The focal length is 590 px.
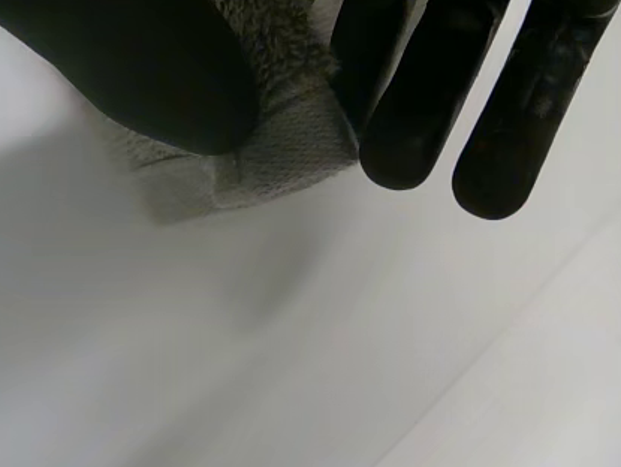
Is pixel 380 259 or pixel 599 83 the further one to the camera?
pixel 599 83

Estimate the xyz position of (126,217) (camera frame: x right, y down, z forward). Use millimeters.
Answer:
(-66, -6, 213)

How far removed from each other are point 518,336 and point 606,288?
91 millimetres

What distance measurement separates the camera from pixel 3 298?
191 mm

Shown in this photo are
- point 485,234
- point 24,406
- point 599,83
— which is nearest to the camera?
point 24,406

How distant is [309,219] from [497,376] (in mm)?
135

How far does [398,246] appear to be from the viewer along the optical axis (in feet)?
0.921

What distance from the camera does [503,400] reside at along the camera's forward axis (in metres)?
0.307

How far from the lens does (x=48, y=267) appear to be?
199 millimetres

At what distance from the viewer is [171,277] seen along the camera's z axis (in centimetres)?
22.1

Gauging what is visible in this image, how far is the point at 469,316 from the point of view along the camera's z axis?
0.983ft

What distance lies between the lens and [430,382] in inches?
11.10

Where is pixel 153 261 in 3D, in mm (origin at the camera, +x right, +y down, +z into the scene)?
(-58, 10, 218)

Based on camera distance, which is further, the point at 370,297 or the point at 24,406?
the point at 370,297

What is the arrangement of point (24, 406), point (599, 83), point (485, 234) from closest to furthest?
point (24, 406), point (485, 234), point (599, 83)

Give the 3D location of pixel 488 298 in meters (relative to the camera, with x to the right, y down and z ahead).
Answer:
(0.093, 0.034, 0.309)

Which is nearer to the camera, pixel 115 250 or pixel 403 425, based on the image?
pixel 115 250

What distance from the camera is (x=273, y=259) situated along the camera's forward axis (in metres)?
0.244

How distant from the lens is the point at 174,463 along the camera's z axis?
0.215 meters

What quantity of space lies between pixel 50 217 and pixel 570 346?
11.21 inches

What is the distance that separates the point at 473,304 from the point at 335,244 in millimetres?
88

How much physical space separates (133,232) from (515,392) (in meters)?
0.214
